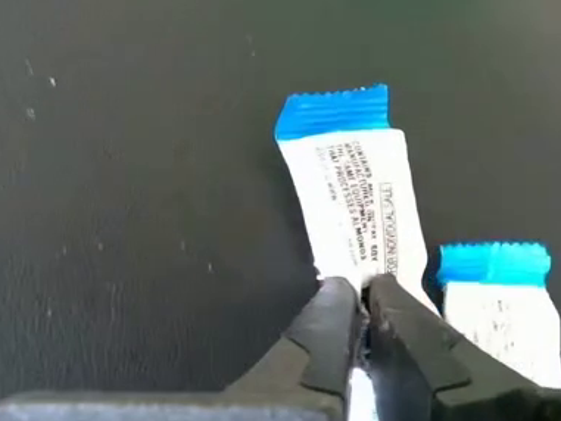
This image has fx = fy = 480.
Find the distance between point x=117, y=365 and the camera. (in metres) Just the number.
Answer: 0.089
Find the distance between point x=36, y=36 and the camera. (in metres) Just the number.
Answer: 0.093
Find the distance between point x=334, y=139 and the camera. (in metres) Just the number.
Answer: 0.110
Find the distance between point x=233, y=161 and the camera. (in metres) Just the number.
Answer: 0.102
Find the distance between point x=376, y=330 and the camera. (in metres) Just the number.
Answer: 0.086
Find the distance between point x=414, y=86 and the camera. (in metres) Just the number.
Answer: 0.122
